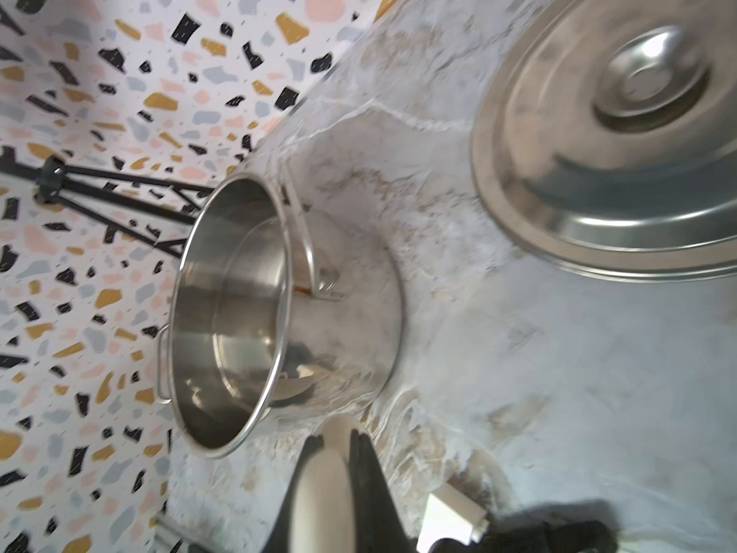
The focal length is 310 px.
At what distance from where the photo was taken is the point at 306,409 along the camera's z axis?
0.885ft

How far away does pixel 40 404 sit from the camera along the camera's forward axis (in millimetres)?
589

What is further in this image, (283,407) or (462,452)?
(462,452)

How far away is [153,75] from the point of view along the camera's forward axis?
51.6cm

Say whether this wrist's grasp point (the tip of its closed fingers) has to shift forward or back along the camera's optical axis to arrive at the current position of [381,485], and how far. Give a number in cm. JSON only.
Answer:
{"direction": "back", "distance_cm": 2.0}

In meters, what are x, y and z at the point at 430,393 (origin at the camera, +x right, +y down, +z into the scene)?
(0.061, 0.110, 0.324)

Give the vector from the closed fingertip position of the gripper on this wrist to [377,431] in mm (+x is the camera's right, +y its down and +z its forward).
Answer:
(17, 113, 260)

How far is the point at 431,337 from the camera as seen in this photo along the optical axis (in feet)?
1.093

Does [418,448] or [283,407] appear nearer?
[283,407]

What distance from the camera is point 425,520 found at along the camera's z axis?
10.89 inches

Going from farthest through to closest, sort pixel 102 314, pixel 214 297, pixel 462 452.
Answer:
pixel 102 314
pixel 214 297
pixel 462 452

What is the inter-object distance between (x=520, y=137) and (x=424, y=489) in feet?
1.082

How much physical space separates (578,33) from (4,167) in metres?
0.707

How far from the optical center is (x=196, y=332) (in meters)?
0.400

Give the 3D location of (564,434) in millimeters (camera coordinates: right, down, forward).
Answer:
(147, 112, 253)

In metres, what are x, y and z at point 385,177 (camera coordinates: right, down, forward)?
(0.020, -0.121, 0.408)

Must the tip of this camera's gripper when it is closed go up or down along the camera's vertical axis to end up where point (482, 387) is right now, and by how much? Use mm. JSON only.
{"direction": "down", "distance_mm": 44}

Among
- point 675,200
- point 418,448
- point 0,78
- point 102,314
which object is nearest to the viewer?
point 675,200

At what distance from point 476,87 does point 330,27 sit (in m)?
0.300

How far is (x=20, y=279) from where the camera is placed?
0.607 metres

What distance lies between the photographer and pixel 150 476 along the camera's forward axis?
27.74 inches

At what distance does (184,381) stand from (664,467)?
0.434 m

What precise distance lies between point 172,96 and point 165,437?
2.439 ft

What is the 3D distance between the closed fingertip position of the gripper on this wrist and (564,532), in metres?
0.222

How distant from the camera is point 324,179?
490mm

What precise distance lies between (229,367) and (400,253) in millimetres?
269

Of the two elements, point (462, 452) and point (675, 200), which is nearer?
point (675, 200)
